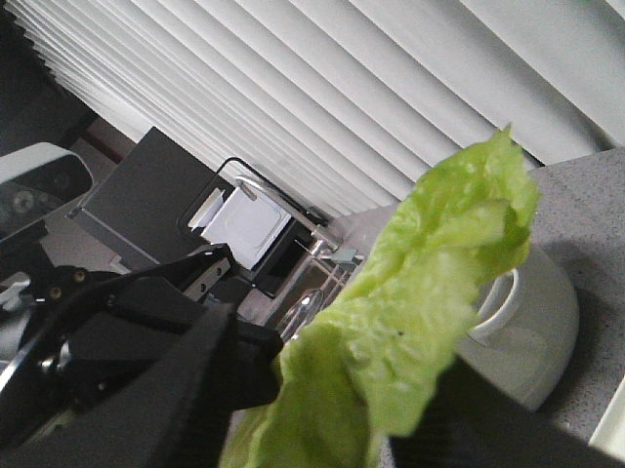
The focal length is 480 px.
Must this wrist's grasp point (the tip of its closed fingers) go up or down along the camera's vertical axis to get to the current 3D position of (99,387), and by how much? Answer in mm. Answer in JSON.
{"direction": "down", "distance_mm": 31}

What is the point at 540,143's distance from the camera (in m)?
0.71

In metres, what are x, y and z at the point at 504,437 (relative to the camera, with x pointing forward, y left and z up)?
(0.066, -0.026, -0.030)

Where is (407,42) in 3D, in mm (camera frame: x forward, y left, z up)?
(675, -135, 247)

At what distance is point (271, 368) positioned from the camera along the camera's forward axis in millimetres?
164

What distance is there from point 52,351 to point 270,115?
1066 mm

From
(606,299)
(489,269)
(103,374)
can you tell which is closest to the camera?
(489,269)

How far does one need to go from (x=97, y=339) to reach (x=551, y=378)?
0.38m

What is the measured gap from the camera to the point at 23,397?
0.17 meters

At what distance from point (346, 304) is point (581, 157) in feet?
2.24

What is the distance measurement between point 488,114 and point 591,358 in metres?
0.39

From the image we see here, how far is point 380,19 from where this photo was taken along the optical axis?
66.7 cm

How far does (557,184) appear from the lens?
696 millimetres

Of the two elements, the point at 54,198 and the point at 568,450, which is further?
the point at 54,198

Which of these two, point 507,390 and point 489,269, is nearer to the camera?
point 489,269

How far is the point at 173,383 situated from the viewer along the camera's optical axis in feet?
0.26

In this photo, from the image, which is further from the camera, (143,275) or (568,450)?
(143,275)

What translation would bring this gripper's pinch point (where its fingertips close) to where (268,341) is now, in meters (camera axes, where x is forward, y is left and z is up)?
(0.046, 0.015, -0.012)

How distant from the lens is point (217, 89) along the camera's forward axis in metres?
1.25

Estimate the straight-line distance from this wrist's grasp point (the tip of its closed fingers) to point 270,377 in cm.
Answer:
5.2

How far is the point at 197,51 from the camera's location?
3.659 feet

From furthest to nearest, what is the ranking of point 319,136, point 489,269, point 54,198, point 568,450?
point 319,136 → point 54,198 → point 489,269 → point 568,450

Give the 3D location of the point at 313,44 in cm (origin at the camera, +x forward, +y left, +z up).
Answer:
(82.9, -0.6, 30.0)

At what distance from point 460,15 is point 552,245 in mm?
315

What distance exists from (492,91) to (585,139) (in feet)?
0.45

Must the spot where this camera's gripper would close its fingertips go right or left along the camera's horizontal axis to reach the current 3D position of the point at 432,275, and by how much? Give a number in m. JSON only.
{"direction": "right", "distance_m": 0.023}

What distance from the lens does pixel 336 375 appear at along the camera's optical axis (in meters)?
0.10
